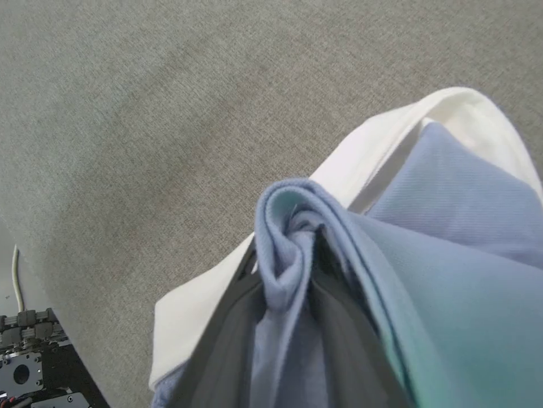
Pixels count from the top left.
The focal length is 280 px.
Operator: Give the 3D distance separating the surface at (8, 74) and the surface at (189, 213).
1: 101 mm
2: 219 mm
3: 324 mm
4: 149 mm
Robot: 2: 219 mm
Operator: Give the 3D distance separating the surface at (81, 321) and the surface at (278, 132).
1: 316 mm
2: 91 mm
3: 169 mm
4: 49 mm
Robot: 3: 169 mm
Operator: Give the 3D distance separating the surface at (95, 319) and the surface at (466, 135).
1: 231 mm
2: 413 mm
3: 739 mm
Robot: 1: 231 mm
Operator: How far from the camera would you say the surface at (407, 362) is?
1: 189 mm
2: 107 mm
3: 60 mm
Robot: 3: 60 mm
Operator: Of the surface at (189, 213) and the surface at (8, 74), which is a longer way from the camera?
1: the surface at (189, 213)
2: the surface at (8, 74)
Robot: 2: the surface at (8, 74)
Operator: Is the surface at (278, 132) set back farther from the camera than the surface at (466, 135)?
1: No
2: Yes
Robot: 2: Yes
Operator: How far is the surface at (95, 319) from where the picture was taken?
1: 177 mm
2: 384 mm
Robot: 1: 177 mm
